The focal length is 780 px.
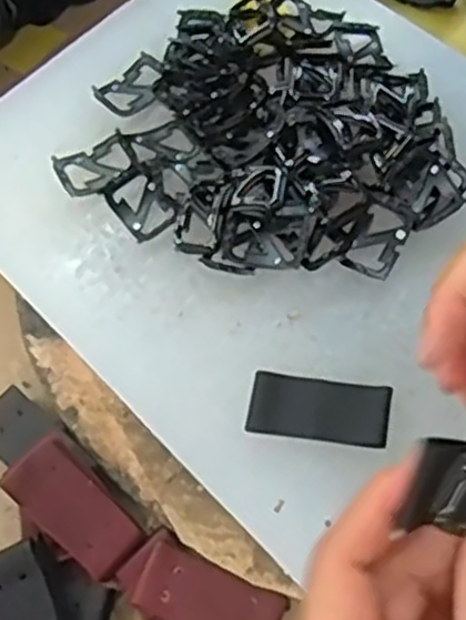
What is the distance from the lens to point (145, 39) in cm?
43.1

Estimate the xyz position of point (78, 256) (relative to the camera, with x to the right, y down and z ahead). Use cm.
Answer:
(-7.5, -2.7, 39.4)

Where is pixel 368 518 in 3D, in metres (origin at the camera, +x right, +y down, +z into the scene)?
(0.038, 0.057, 0.222)

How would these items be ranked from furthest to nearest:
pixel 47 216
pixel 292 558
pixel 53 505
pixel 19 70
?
pixel 19 70
pixel 47 216
pixel 53 505
pixel 292 558

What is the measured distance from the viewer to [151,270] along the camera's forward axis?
38.6 cm

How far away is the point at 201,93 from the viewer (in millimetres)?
400

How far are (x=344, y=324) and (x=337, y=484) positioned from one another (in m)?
0.07

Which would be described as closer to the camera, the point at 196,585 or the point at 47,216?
the point at 196,585

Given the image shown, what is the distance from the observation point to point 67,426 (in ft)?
1.27

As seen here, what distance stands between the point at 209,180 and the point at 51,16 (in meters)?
0.19

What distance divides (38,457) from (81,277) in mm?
85

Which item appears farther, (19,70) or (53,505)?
(19,70)

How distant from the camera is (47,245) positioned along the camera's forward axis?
399 millimetres

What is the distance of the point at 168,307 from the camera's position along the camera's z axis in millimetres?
378

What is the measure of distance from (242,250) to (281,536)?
0.13 m

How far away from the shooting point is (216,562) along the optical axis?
35.1cm

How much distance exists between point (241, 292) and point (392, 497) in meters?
0.17

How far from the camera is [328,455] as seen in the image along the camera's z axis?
1.105 ft

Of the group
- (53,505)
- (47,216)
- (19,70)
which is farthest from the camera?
(19,70)

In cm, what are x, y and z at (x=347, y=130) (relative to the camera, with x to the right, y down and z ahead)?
(5.7, -8.9, 37.3)

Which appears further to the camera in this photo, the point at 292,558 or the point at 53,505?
the point at 53,505

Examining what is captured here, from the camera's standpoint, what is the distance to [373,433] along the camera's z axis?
334 millimetres

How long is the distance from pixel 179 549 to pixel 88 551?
4.0 cm
